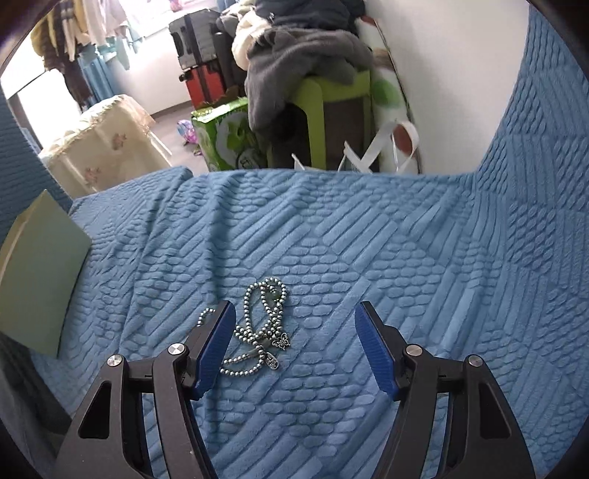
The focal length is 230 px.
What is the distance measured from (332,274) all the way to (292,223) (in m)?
0.058

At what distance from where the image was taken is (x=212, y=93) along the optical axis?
1.129 meters

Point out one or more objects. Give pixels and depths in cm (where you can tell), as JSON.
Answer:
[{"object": "silver bead necklace", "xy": [263, 328]}, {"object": "blue quilted sofa cover", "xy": [368, 240], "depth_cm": 18.3}]

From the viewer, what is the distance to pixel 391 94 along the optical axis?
1.474 ft

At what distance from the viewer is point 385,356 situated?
0.073 meters

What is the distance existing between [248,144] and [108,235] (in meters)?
0.554

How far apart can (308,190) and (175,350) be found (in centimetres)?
18.4

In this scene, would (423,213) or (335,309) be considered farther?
(423,213)

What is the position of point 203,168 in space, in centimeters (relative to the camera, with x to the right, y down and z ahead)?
(-42.6, -36.7, 98.0)

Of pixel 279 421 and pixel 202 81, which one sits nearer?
pixel 279 421

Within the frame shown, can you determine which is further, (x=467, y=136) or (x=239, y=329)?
(x=467, y=136)

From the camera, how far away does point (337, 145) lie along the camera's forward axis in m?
0.517

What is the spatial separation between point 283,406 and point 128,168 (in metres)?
0.742

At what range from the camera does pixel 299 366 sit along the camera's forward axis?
5.20 inches

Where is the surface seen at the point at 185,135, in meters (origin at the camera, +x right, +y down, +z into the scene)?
(-0.621, -0.641, 1.099)

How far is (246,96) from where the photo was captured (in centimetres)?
65.5

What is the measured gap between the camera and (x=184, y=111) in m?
1.632

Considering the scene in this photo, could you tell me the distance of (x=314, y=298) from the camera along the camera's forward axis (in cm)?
15.9
